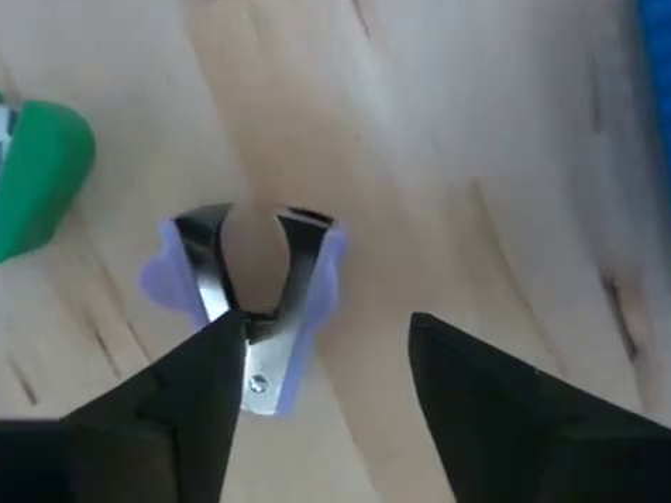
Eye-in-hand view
**If I tell the robot to shift its gripper leftward in the camera frame, will that help it reach the small green stapler located at 13,168?**
yes

**If a cursor moved straight across the picture from right to left, would it pass the small green stapler located at 13,168 before the purple staple remover located at 296,295?**
no

